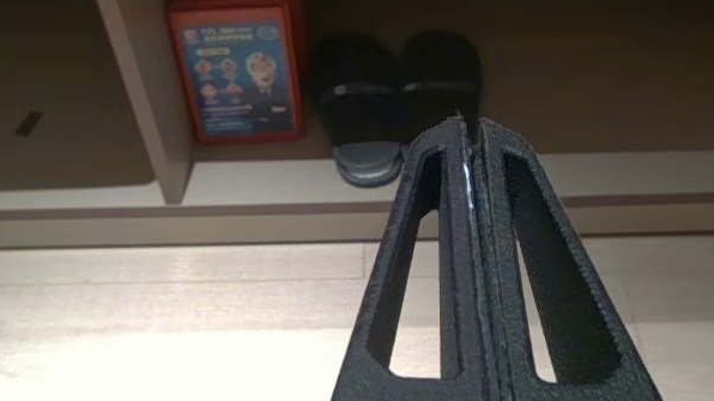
Operator: How far does pixel x=422, y=65 lie from the point of view of this shot, in cm?
Robot: 102.8 centimetres
Operator: Need to know if pixel x=599, y=62 is further from the camera than pixel x=134, y=93.
Robot: Yes
Operator: distance from camera to pixel x=5, y=219, in cm?
Robot: 95.5 centimetres
Operator: distance camera pixel x=98, y=345
In cm, please.
Robot: 89.2 centimetres
Operator: Pixel x=195, y=279 is how far from pixel x=5, y=219, in cm?
Robot: 23.9 centimetres
